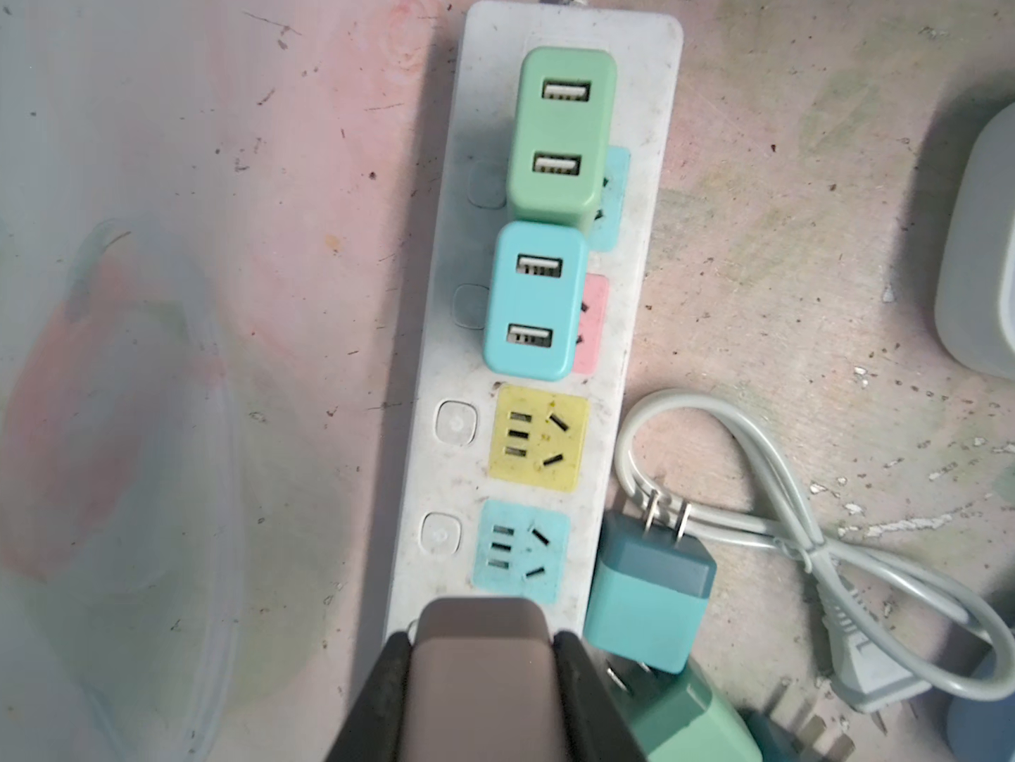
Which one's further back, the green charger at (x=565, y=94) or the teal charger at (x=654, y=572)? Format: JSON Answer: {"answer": "teal charger"}
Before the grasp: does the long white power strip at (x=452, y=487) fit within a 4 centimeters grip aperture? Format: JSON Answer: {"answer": false}
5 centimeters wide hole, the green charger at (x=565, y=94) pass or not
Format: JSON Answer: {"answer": true}
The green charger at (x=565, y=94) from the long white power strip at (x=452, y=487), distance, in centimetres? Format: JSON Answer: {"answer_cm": 13.0}
